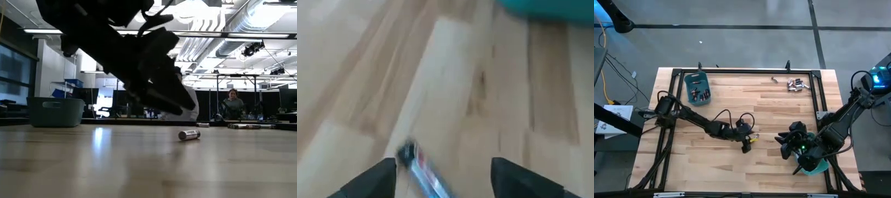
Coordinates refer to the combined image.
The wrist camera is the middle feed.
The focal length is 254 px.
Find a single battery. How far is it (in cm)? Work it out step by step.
Position in the image: (430, 184)
Edge pixels: (420, 188), (438, 174)
Apparent size = √((438 − 420)² + (188 − 174)²) = 23 px
True size ≈ 1.4 cm
Distance = focal length × true size / apparent size = 254 × 1.4 / 23 = 15.5 cm
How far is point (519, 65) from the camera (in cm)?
21.7
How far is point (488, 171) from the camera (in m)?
0.158
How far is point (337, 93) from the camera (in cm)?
17.1
